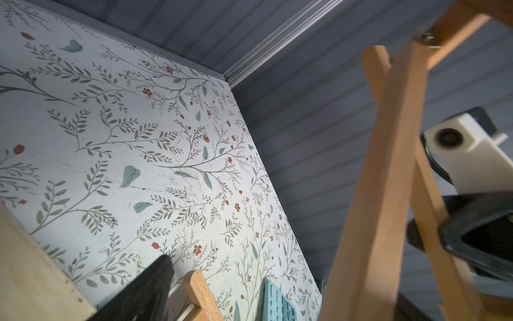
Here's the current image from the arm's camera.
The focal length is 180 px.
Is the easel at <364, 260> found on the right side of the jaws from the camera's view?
yes
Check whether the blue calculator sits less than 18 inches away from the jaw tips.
yes
